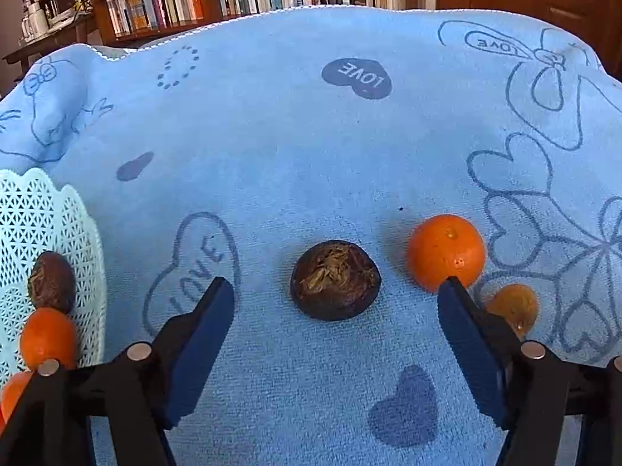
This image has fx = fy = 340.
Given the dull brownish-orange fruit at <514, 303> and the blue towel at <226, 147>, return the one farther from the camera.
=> the blue towel
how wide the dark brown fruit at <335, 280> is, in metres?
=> 0.041 metres
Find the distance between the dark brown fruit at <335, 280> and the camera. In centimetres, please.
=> 14.9 centimetres
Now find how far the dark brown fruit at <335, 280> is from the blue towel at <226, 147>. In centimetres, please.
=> 14.6 centimetres
